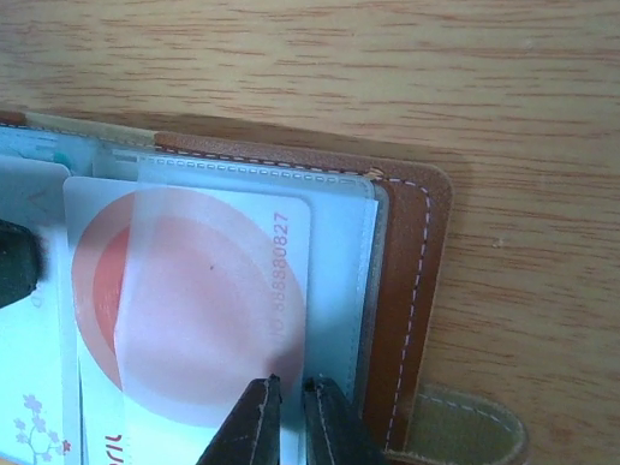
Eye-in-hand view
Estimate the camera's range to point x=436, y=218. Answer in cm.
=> Approximately 8 cm.
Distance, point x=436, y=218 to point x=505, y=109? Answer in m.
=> approx 0.02 m
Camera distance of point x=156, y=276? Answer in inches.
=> It's about 4 in away.
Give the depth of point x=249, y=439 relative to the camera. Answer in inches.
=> Its depth is about 3 in.
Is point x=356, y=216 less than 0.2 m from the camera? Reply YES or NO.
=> YES
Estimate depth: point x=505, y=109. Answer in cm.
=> Depth: 8 cm.
